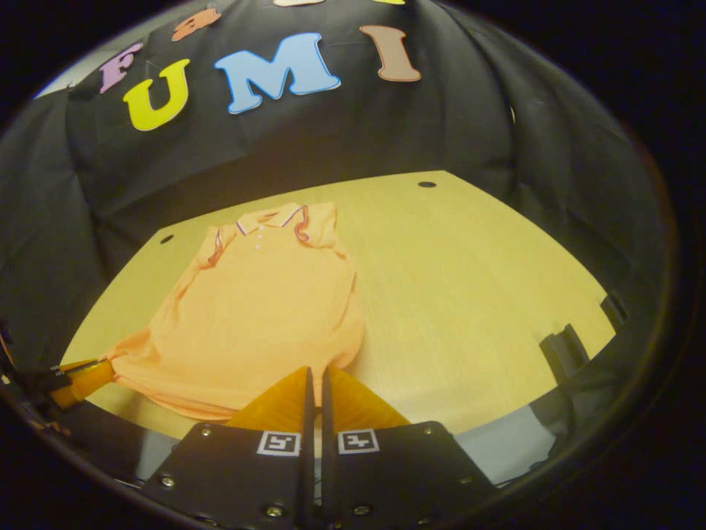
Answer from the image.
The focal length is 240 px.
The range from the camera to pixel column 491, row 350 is 222 mm.
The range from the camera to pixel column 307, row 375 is 124 mm.
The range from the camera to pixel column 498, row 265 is 332 mm.
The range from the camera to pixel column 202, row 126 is 498 mm.
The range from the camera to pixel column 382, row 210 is 525 mm.
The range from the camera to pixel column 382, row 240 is 424 mm.
